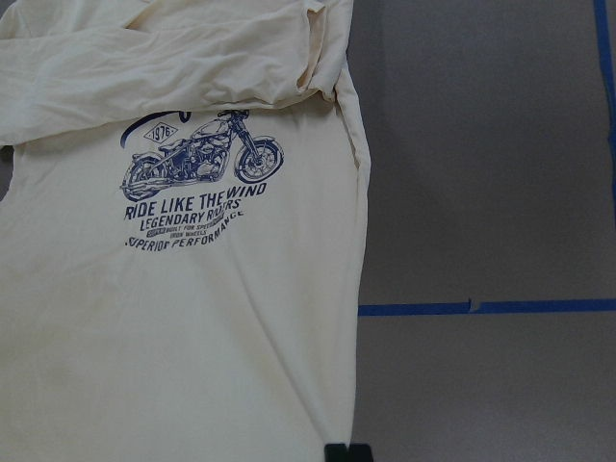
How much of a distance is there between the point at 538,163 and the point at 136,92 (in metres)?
0.401

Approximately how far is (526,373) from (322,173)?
25.1 centimetres

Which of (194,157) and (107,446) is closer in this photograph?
(107,446)

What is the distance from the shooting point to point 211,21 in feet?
1.512

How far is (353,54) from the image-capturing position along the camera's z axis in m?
0.435

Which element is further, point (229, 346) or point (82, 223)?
point (82, 223)

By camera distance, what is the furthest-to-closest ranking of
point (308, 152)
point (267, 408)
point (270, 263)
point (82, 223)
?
point (82, 223), point (308, 152), point (270, 263), point (267, 408)

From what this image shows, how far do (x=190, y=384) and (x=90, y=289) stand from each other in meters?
0.149

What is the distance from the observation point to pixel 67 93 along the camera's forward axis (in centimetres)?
49.0

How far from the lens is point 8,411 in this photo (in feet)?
1.384

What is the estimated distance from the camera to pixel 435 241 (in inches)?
15.96

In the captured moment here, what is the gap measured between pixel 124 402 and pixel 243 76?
12.77 inches

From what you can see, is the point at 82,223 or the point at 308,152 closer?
the point at 308,152

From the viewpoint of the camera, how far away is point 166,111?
1.518 feet

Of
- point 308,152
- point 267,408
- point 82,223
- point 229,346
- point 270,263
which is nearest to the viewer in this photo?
point 267,408

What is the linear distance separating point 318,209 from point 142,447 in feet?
0.827

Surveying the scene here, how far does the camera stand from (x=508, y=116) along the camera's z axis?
1.318 ft

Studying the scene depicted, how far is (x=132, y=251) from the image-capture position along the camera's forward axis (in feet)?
1.428

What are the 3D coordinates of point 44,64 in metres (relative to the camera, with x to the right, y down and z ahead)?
(-0.299, -0.186, 0.501)

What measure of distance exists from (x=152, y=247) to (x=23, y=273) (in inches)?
5.92

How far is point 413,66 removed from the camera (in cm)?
42.3

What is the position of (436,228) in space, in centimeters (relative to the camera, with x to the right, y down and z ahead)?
(11.6, -0.1, 40.6)

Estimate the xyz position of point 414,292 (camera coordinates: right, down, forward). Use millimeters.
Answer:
(96, 57, 405)
